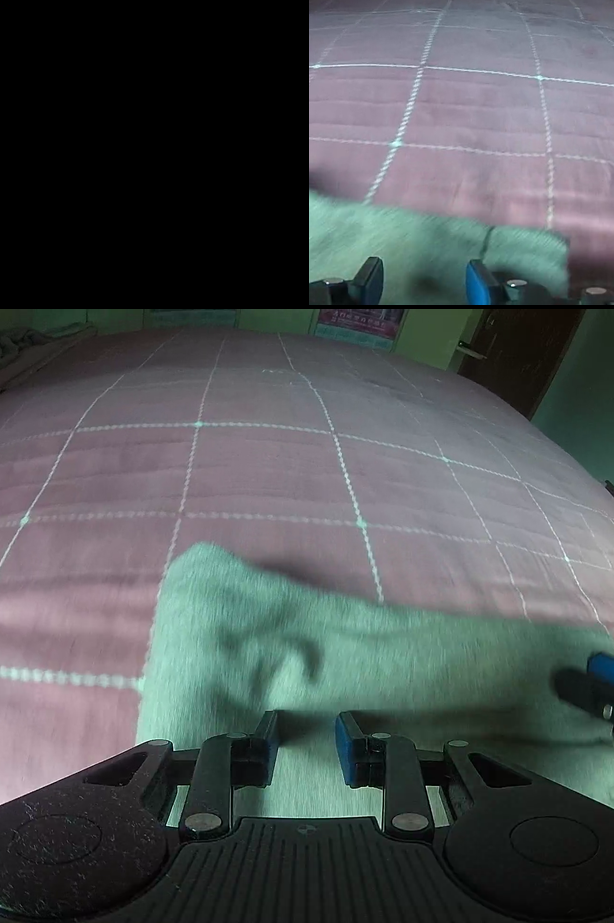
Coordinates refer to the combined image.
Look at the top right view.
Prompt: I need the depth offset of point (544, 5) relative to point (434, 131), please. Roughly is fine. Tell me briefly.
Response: Point (544, 5) is farther by 409 millimeters.

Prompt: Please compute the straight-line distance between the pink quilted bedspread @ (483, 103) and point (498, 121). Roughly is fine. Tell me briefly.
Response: roughly 38 millimeters

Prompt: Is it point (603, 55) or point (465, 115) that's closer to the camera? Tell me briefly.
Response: It's point (465, 115).

